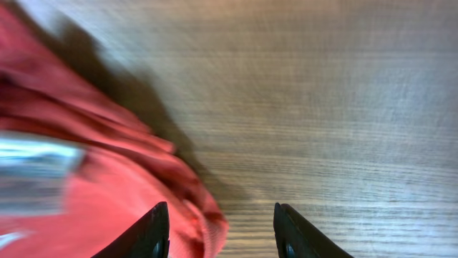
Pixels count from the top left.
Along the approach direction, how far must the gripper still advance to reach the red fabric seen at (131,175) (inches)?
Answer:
2.1 inches in the pointing direction.
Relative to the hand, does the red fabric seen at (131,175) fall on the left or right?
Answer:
I'm going with left.
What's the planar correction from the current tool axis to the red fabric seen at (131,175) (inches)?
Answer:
Go 2.5 inches to the left and 0.8 inches down.
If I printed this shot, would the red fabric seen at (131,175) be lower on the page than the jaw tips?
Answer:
No.
